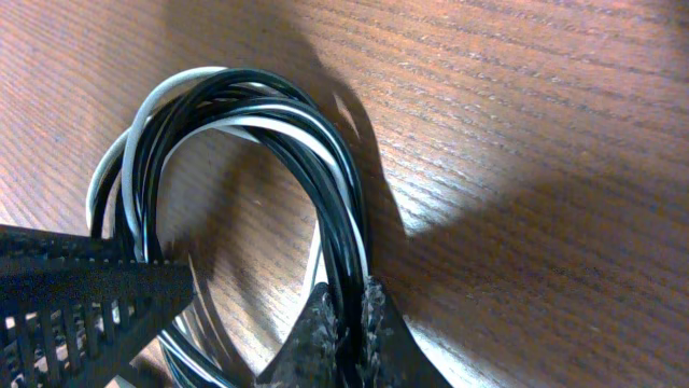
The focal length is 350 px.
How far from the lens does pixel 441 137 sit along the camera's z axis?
0.093 metres

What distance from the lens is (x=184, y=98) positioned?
106mm

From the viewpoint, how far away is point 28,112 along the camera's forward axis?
0.629ft

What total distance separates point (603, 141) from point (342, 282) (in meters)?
0.070

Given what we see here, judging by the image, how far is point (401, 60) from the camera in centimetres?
9.7

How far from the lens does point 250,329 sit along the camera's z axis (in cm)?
12.8

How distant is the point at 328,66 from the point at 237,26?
4.1 cm

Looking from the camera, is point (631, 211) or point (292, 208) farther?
point (292, 208)

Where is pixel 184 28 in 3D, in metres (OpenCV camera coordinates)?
(-0.061, -0.063, 0.134)

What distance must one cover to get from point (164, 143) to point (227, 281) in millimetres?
55

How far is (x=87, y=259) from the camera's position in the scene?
4.45 inches

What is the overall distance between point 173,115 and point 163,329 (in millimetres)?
73

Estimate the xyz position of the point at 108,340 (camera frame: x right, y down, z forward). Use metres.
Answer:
(-0.070, 0.044, 0.103)

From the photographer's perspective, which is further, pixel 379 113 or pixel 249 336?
pixel 249 336

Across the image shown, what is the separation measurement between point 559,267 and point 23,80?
26.6 centimetres

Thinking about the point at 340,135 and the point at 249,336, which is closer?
the point at 340,135

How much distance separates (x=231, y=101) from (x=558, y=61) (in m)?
0.087

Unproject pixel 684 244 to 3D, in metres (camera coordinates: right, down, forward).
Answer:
(0.072, 0.011, 0.072)

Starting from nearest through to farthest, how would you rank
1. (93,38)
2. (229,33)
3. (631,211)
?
(631,211) < (229,33) < (93,38)

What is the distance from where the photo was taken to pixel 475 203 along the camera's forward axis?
0.297 feet

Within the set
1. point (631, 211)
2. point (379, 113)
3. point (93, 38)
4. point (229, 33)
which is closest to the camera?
point (631, 211)

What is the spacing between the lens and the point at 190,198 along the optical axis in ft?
0.452

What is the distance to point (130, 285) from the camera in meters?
0.106
